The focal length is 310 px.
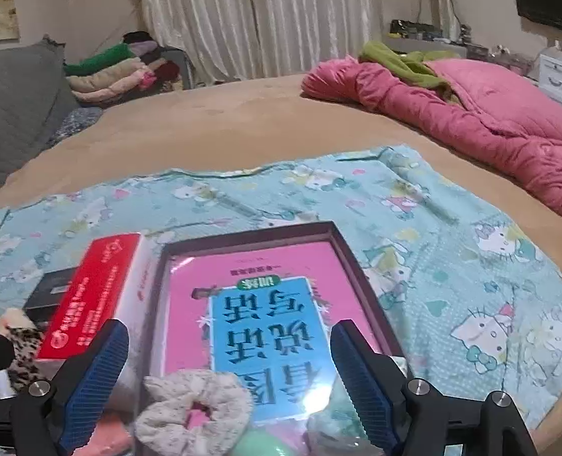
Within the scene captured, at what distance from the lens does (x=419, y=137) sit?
2.490ft

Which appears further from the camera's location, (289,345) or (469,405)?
(289,345)

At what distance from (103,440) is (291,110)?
1.04 meters

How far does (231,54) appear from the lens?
2502 millimetres

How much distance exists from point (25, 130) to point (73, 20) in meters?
1.81

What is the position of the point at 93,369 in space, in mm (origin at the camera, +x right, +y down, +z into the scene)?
(-55, 43, 74)

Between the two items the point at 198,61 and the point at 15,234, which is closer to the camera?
the point at 15,234

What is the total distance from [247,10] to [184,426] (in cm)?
298.1

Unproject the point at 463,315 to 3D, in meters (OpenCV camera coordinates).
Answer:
(0.207, 0.093, 0.296)

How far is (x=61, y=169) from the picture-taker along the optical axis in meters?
0.78

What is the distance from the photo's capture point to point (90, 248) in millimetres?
310

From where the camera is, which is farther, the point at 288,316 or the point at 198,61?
the point at 198,61

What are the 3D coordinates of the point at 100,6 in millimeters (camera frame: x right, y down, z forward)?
(-1489, -2021, 1902)

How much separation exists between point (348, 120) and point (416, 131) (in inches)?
8.05

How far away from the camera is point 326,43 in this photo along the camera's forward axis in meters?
2.63

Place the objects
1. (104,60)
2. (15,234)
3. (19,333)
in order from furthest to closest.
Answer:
(104,60) → (15,234) → (19,333)

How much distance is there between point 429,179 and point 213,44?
2.59 meters

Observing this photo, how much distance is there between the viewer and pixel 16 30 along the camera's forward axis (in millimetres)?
1083

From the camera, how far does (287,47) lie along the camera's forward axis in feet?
8.40

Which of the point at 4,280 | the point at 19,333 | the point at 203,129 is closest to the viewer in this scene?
the point at 19,333

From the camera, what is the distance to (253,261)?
15.34 inches

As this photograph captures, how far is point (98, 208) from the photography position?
21.36 inches

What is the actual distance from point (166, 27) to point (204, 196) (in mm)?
2496
